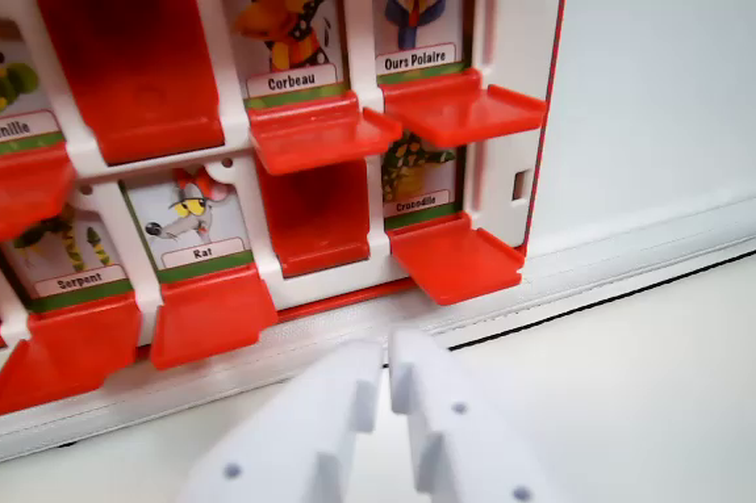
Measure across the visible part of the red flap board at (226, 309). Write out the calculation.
Actual span ≈ 2.8 cm
Edge pixels: (155, 329), (269, 298)
Apparent span = √((269 - 155)² + (329 - 298)²) = 118 px
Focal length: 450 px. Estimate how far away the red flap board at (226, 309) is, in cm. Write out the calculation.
Depth = focal length · actual span / apparent span = 450 · 2.8 / 118 = 10.7 cm
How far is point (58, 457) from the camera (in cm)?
13.8
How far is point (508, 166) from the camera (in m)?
0.129
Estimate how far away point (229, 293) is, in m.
0.120
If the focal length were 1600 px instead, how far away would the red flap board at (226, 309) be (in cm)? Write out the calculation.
Depth = focal length · actual span / apparent span = 1600 · 2.8 / 118 = 38.0 cm
